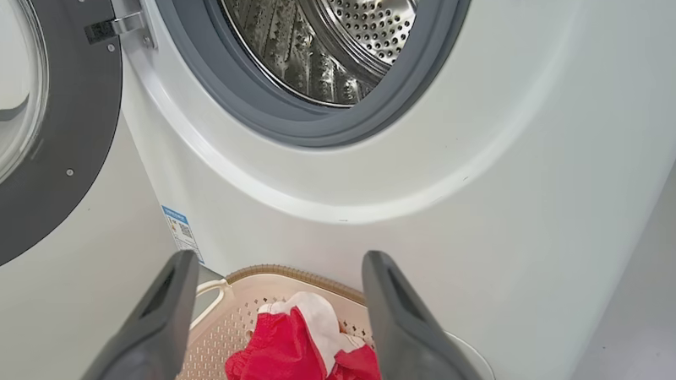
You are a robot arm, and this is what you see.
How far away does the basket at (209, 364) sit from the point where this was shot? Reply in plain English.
The distance from the camera to the basket at (209, 364) is 49.0 cm.
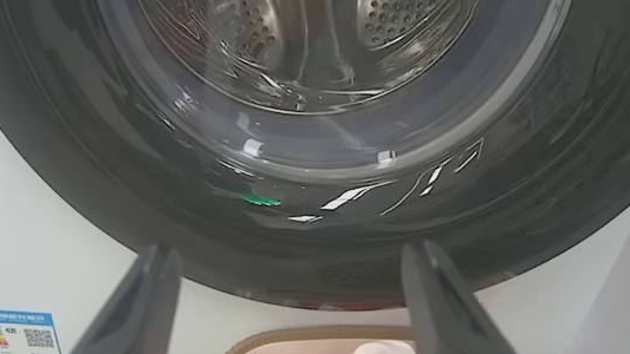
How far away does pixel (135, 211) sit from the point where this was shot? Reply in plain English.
The distance from the camera to pixel (135, 211) is 43.9 cm.
